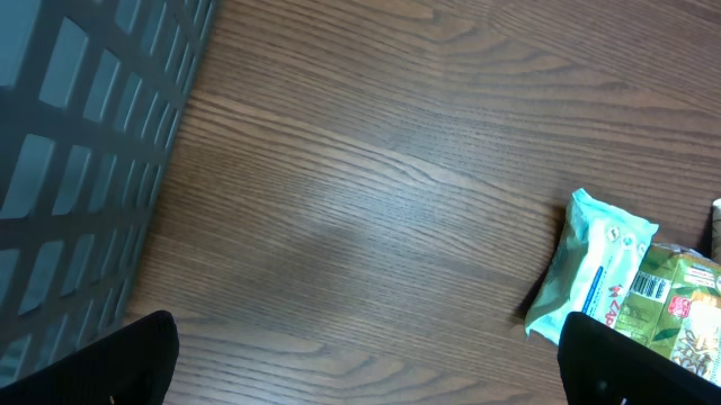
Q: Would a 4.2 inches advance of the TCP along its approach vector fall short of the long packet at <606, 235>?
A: Yes
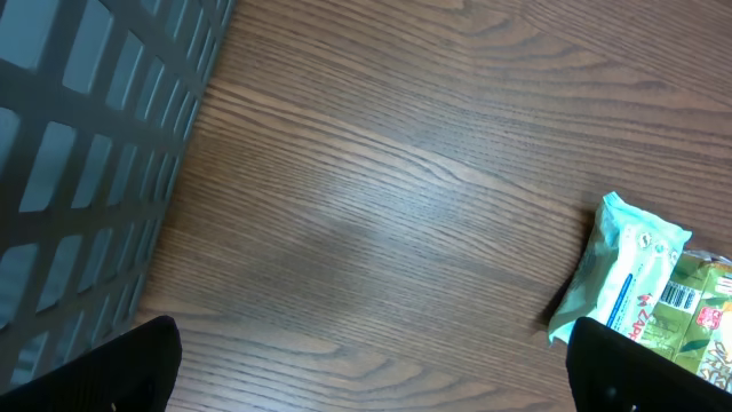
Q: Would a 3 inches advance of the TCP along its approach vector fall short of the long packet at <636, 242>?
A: Yes
